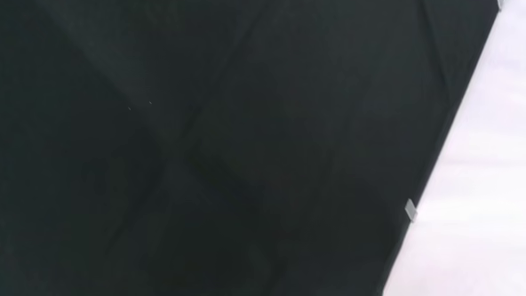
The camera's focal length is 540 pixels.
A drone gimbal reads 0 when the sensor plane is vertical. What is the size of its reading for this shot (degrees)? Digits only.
38
